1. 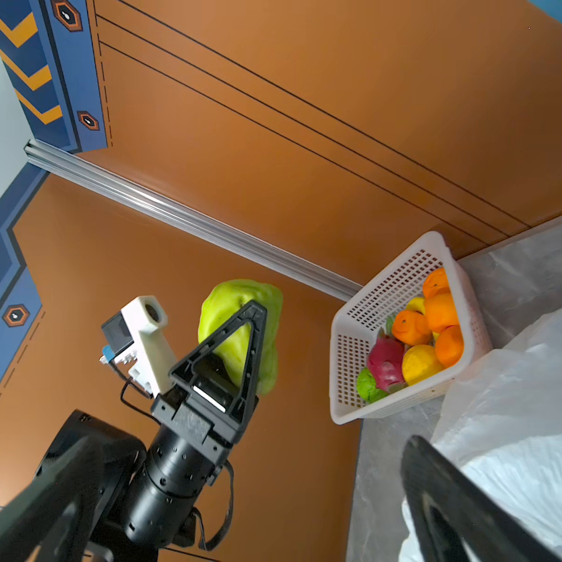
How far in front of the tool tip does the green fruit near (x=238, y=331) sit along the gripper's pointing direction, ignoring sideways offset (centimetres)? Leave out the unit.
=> 13.1
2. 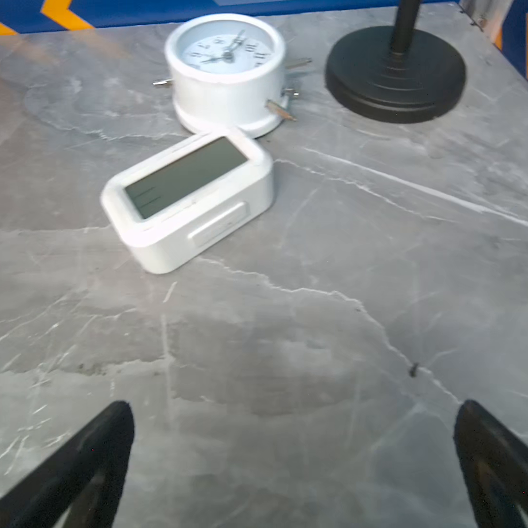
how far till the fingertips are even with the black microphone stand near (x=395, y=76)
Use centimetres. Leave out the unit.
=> 21.2
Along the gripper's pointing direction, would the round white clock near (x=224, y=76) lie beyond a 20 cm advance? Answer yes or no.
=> no
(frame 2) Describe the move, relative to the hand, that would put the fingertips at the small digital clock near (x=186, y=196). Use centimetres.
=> left 5.4, up 2.6, forward 9.9
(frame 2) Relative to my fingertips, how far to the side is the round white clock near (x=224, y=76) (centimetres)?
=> left 3.9
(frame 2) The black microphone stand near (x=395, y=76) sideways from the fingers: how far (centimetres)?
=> right 8.2
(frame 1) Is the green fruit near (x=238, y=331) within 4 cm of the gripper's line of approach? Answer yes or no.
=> no
